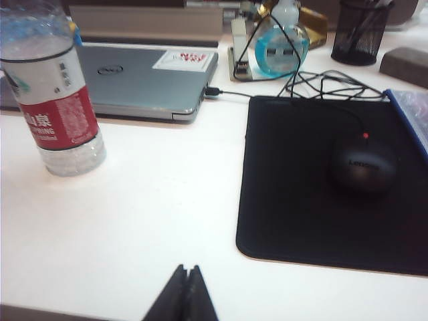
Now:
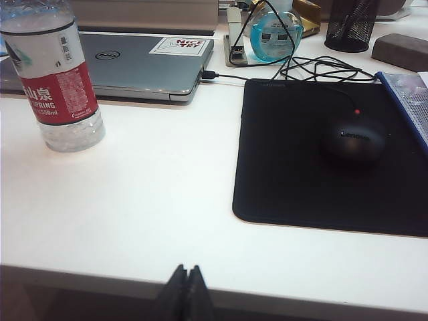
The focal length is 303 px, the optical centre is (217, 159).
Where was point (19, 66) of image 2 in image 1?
[17, 92]
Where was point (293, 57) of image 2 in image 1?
[299, 72]
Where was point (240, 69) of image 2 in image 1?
[245, 84]
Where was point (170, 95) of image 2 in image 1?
[172, 115]
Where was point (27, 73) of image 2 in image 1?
[26, 100]
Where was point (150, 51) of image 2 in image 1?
[153, 66]
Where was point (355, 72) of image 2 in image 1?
[363, 89]
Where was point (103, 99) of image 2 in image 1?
[104, 117]
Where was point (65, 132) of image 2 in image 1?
[65, 156]
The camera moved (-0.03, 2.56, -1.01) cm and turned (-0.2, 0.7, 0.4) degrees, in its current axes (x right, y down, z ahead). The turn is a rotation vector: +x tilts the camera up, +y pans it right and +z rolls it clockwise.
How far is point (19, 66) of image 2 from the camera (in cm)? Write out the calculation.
In image 1: (17, 92)
Lens distortion: small
Corrected for the turn = (17, 92) rotated by (0.2, -0.7, -0.4) degrees = (11, 92)
Parallax in y = 92 - 66 = 26 px
Pixels from centre = 92 - 159 = -67 px
Depth = (focal length * move down - pixels from centre * move ahead) / parallax = (303 * 2.56 - (-67) * (-1.01)) / 26 = (775.68 - 67.67) / 26 = 708.01 / 26 = 27.2 cm
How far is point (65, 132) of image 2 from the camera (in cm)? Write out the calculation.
In image 1: (65, 156)
Lens distortion: small
Corrected for the turn = (65, 156) rotated by (0.2, -0.7, -0.4) degrees = (60, 156)
Parallax in y = 156 - 132 = 24 px
Pixels from centre = 156 - 159 = -3 px
Depth = (focal length * move down - pixels from centre * move ahead) / parallax = (303 * 2.56 - (-3) * (-1.01)) / 24 = (775.68 - 3.03) / 24 = 772.65 / 24 = 32.2 cm
